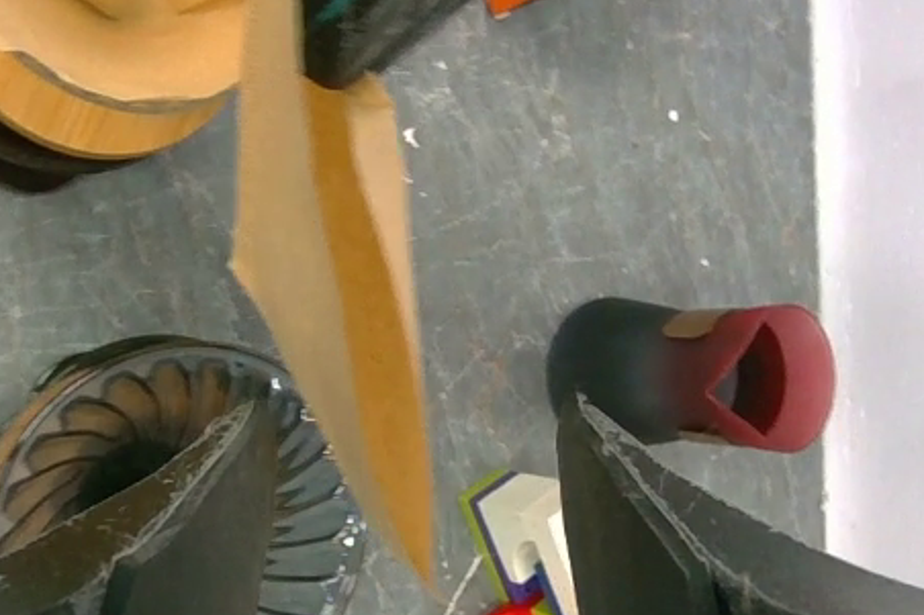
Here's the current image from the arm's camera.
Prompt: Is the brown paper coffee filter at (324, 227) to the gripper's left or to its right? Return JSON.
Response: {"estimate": "left"}

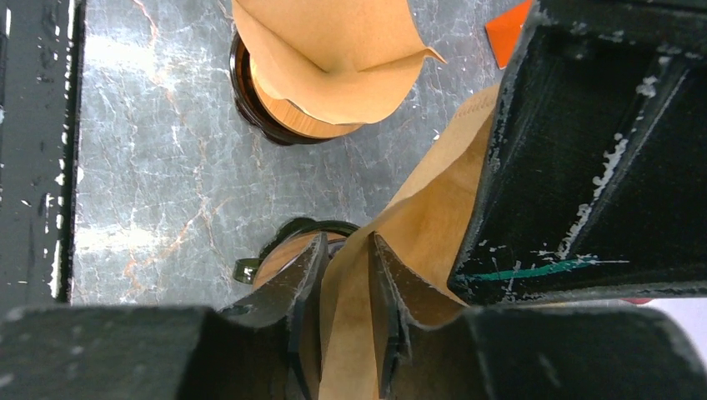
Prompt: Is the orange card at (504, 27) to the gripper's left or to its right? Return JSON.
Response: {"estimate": "right"}

